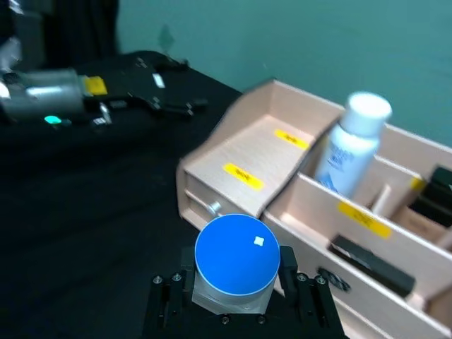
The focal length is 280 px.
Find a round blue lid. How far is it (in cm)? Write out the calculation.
Pixel: (236, 255)
Endpoints: (195, 254), (279, 254)
Apparent span = 279 - 195 = 84 px
Actual span: about 4.6 cm
Depth = focal length * actual span / apparent span = 280 * 4.6 / 84 = 15.3 cm
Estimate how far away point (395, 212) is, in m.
0.30
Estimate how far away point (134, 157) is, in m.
0.45
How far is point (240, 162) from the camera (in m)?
0.33
